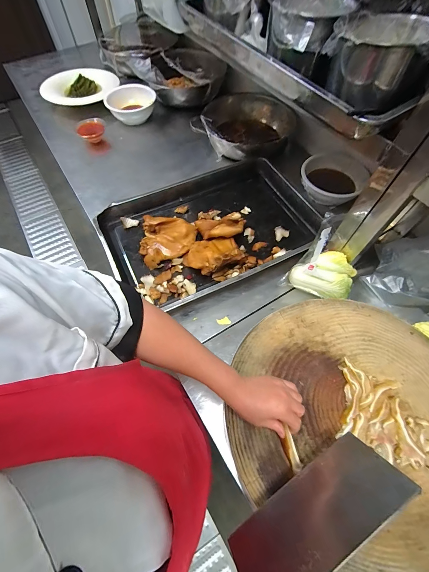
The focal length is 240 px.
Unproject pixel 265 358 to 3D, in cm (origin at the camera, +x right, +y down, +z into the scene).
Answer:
(10.1, 15.1, 48.1)

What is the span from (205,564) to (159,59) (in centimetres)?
222.3

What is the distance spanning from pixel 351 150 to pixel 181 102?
71.6cm

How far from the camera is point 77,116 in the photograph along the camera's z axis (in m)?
1.172

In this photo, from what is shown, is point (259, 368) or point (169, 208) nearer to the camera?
point (259, 368)

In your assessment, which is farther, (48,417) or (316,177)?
(316,177)

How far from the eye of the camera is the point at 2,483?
0.108m

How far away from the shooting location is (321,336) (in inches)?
20.11

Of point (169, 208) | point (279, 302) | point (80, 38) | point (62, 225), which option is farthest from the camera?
point (62, 225)

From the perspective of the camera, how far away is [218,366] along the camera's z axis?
38.2 centimetres

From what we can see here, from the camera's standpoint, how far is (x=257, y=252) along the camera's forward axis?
71.9cm

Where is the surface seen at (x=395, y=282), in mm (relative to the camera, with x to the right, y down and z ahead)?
(450, -1, 632)

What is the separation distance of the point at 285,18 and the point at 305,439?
70.8 cm

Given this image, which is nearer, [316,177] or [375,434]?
[375,434]

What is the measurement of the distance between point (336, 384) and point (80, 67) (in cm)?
171.3

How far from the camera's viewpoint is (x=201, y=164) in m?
0.912

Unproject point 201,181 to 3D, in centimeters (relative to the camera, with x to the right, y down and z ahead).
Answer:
(-4.5, -33.2, 83.9)

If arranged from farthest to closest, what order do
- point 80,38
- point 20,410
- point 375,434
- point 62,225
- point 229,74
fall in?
point 62,225
point 80,38
point 229,74
point 375,434
point 20,410

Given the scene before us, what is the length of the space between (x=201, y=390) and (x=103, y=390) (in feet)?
1.219

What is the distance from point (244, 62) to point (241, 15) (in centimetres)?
9.0

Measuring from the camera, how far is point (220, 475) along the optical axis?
113.6 cm

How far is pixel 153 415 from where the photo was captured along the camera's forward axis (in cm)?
23.7

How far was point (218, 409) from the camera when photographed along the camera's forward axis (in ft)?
1.656
